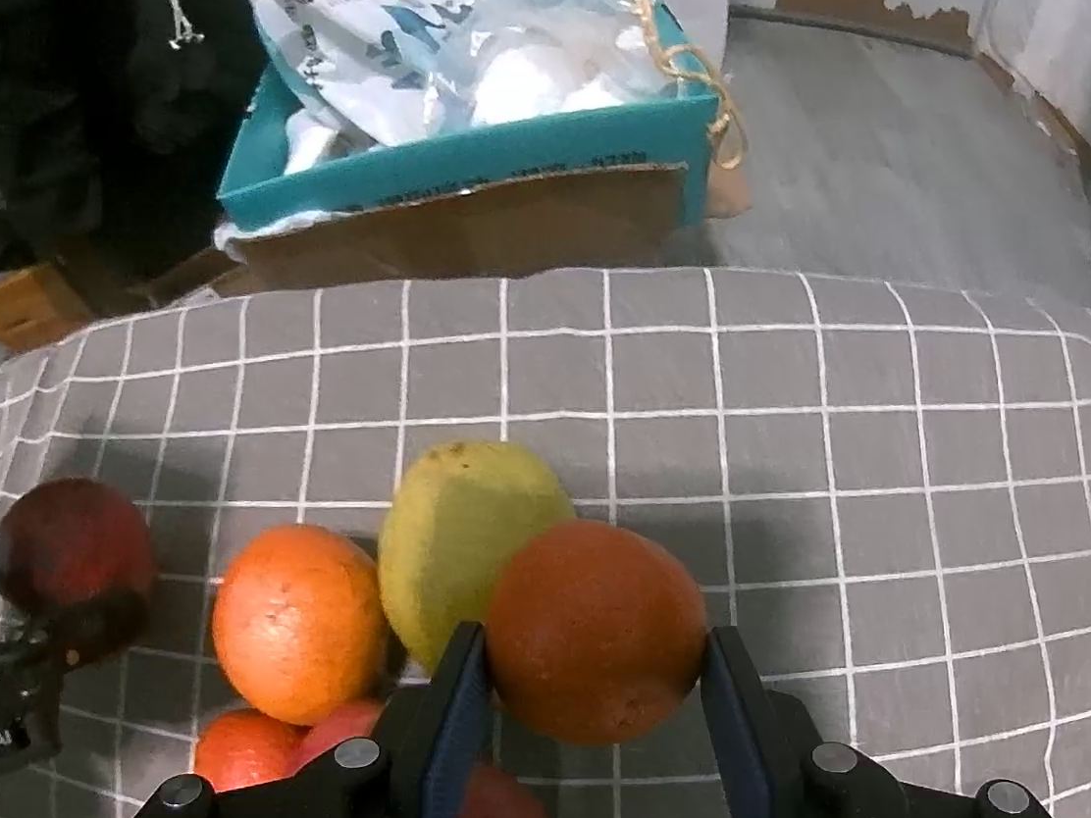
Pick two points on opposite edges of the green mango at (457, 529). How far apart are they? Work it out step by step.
True span ≈ 6.0 cm
Edges: (385, 612), (528, 450)
Apparent span = √((528 − 385)² + (612 − 450)²) = 216 px
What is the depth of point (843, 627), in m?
0.196
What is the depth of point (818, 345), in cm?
21.6
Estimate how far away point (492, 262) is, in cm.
43.6
